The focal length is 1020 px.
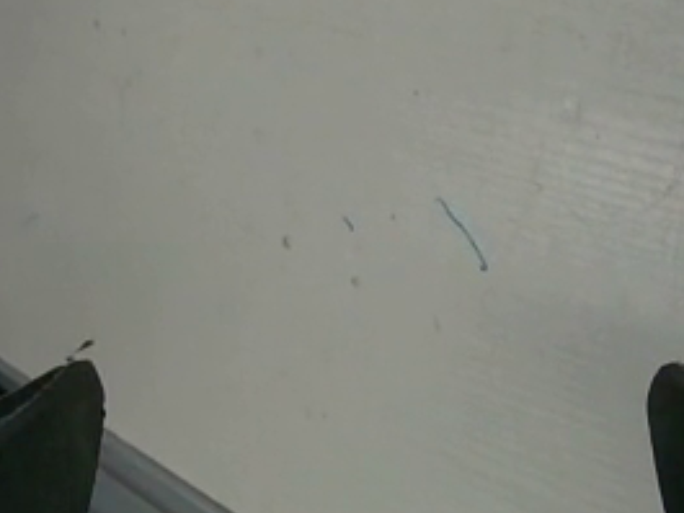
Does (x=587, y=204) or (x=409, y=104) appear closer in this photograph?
(x=587, y=204)

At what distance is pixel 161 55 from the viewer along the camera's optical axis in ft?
1.166

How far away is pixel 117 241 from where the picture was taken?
1.331 feet

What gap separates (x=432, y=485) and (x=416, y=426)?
18 mm

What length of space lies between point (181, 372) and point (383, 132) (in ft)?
0.501

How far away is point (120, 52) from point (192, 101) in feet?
0.154

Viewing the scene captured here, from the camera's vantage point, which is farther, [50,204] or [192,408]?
[50,204]

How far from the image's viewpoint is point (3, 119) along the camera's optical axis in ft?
1.503

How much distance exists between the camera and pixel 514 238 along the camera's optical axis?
25.5 centimetres

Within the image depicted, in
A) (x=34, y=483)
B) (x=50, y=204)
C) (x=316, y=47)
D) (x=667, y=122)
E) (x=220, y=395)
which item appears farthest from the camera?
(x=50, y=204)

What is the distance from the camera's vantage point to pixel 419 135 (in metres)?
0.272

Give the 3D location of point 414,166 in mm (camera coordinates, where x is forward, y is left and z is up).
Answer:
(276, -20, 24)

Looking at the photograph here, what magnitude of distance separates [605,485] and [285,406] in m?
0.127

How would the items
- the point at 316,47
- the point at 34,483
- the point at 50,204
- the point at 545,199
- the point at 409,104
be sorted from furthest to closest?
the point at 50,204 > the point at 316,47 > the point at 409,104 > the point at 545,199 > the point at 34,483

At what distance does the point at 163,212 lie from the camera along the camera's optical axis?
37.6 cm

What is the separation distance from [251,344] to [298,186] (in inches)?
2.58

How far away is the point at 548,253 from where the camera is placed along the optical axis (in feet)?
0.813

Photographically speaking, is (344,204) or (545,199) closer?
(545,199)

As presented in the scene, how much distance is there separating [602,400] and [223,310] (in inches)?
6.17

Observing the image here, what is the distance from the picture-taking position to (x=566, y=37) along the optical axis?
0.757 ft

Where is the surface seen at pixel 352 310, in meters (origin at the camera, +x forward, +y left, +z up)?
(0.308, -0.003, -0.016)

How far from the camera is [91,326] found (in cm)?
43.7

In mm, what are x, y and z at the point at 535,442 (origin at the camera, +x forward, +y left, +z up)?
(264, -51, -49)
